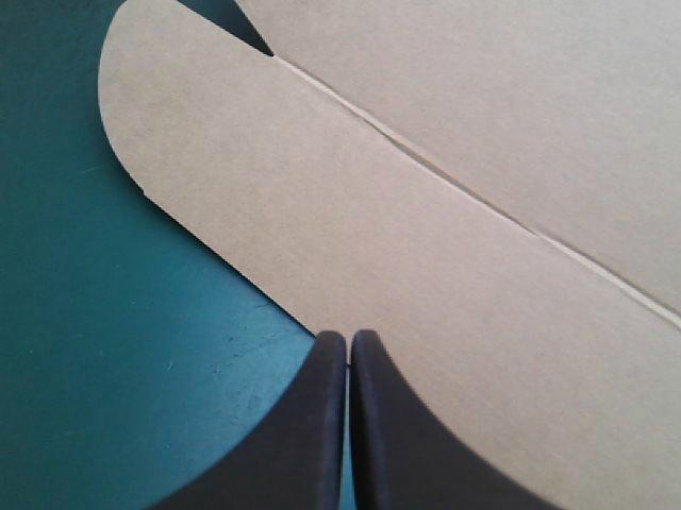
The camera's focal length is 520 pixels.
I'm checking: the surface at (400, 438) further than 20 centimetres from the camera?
Nope.
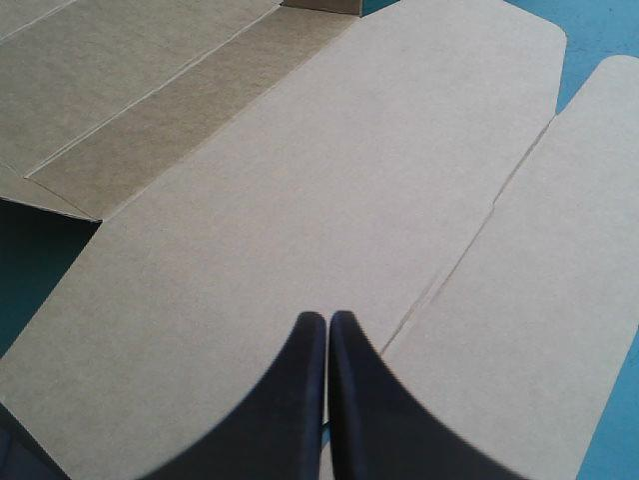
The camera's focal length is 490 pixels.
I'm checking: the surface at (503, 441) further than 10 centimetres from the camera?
Yep.
